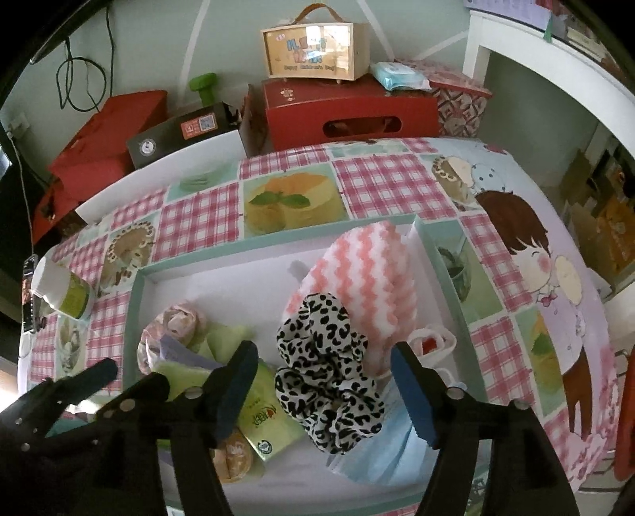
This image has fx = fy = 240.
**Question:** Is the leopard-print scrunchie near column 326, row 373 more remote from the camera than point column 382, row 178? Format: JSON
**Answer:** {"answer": false}

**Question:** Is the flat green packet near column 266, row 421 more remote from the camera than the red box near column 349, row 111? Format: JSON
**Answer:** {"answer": false}

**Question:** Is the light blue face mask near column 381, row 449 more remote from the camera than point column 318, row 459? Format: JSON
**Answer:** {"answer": false}

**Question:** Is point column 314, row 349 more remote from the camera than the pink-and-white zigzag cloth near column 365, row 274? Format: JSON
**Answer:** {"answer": false}

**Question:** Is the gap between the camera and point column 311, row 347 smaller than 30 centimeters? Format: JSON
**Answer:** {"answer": true}

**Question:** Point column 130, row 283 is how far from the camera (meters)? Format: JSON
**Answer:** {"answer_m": 0.236}

